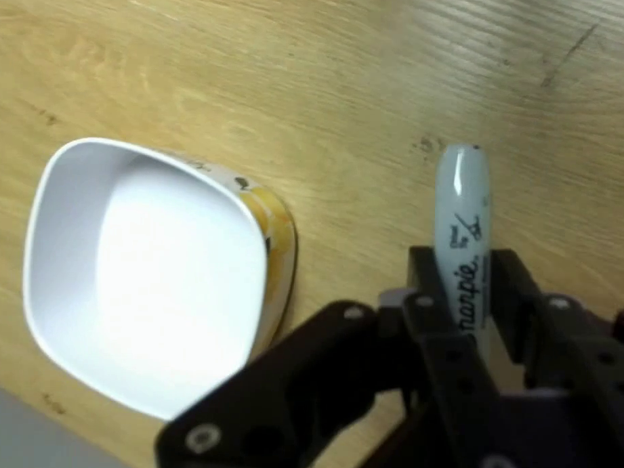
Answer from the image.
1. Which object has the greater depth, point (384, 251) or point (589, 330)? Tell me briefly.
Probably point (384, 251).
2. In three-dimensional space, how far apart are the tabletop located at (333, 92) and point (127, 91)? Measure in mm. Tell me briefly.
Roughly 161 mm.
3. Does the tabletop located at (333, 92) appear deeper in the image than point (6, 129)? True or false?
false
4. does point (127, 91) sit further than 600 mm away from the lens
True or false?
false
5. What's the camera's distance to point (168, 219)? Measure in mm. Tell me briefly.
Maybe 390 mm.
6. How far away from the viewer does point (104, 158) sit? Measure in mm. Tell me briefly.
Approximately 361 mm.
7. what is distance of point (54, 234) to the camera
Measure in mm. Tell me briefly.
368 mm.
